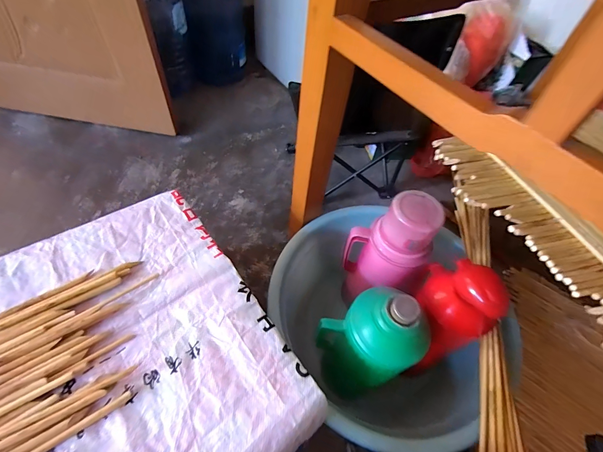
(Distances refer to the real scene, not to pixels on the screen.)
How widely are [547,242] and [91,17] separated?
110.8 cm

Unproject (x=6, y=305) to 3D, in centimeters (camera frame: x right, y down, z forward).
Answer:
(-41.8, 11.2, 43.2)

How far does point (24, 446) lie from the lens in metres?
0.335

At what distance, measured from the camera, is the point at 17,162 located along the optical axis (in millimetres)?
847

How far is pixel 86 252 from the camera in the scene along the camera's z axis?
0.485 meters

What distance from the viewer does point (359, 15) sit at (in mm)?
377

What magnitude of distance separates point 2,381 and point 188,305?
222mm

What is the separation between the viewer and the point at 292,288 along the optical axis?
680mm

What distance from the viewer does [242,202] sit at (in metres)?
0.955

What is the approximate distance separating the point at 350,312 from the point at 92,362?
1.210 ft

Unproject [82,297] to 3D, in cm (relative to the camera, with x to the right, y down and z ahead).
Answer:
(-31.5, 10.2, 43.8)

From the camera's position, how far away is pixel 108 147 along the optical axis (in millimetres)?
992

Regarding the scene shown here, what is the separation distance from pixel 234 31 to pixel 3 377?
1.211 m

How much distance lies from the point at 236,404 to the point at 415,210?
1.288 ft

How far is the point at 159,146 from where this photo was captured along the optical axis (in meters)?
1.046

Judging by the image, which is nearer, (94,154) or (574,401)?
(574,401)

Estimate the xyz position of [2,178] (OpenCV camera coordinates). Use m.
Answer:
(-0.808, -0.128, 0.822)

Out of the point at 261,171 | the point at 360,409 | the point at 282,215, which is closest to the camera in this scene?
the point at 360,409

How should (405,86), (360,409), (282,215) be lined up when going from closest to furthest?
1. (405,86)
2. (360,409)
3. (282,215)

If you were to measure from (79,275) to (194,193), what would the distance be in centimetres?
51.8

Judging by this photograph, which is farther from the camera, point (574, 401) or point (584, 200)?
point (574, 401)

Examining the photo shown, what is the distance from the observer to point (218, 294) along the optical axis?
1.516ft

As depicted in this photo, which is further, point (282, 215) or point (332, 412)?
point (282, 215)
